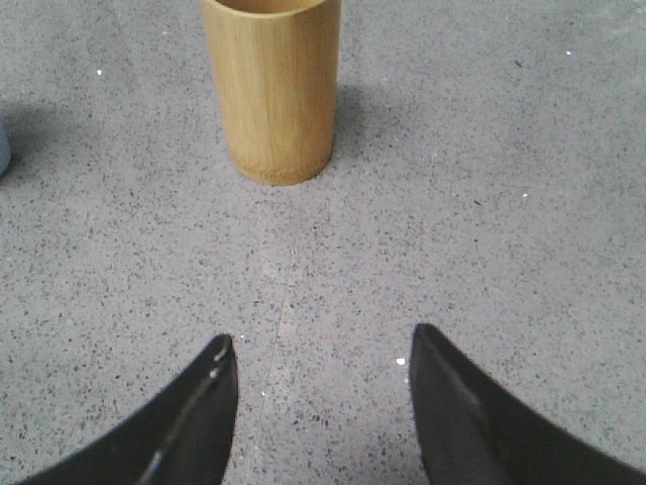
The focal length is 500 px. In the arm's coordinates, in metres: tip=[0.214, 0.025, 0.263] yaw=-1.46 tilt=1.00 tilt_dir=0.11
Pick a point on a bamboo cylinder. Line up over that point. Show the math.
Bamboo cylinder: pixel (273, 47)
Going straight down, the gripper lands: below the image
Gap right in the image ≈ -0.028 m
Gap up in the image ≈ 0.193 m
Image right, in the arm's axes = (cos(yaw), sin(yaw)) = (cos(-1.46), sin(-1.46)) = (0.111, -0.994)
Image up, in the arm's axes = (-sin(yaw), cos(yaw)) = (0.994, 0.111)
Move = gap right × image right + gap up × image up = -0.028 × (0.111, -0.994) + 0.193 × (0.994, 0.111) = (0.189, 0.049) m
Goal = tip + move = (0.214, 0.025) + (0.189, 0.049) = (0.403, 0.074) m
Distance to move = √(0.189² + 0.049²) = 0.195 m
Already lined up (within 0.02 m)? 0.195 ≥ 0.02, so no
